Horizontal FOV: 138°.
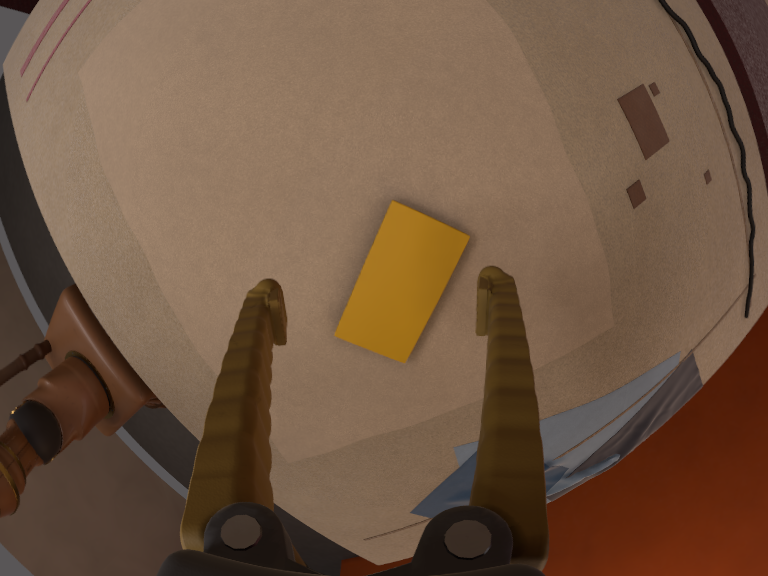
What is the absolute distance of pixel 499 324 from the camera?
143 mm

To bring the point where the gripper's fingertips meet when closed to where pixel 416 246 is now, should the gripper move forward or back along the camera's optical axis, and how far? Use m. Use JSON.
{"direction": "forward", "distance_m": 0.201}

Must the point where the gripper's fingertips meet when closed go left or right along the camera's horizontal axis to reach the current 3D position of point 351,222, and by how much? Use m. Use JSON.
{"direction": "left", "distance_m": 0.043}

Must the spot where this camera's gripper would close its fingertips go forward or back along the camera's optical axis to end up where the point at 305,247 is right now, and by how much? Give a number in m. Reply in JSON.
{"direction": "forward", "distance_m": 0.226}

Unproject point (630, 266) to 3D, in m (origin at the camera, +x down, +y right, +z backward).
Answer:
(-0.039, 0.448, -0.458)

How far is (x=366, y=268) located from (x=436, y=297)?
0.358 ft

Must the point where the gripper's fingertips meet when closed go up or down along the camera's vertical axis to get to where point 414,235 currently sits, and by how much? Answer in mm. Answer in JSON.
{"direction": "up", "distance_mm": 79}

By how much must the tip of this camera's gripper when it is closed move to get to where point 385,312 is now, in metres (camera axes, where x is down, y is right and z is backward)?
(0.029, 0.005, -0.231)

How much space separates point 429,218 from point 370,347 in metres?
0.21

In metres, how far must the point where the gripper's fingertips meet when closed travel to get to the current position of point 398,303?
0.23

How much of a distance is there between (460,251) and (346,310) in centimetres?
18.5

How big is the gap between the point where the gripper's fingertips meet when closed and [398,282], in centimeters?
21.9

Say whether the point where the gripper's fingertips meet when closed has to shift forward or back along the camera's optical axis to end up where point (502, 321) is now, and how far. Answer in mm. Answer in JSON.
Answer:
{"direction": "back", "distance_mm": 87}

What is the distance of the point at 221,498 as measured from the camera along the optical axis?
58 millimetres

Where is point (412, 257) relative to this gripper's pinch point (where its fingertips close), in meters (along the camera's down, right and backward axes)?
(-0.049, 0.043, -0.206)

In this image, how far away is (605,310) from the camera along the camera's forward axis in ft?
1.58

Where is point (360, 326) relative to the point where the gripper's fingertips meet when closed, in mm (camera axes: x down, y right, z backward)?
(50, -32, -238)

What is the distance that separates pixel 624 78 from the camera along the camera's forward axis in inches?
14.01

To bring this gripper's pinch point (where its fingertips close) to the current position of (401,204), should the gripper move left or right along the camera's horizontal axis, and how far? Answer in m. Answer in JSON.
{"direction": "right", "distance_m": 0.027}

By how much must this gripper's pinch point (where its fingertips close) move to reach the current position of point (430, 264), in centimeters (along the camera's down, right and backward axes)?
(-4.0, 6.8, -20.8)
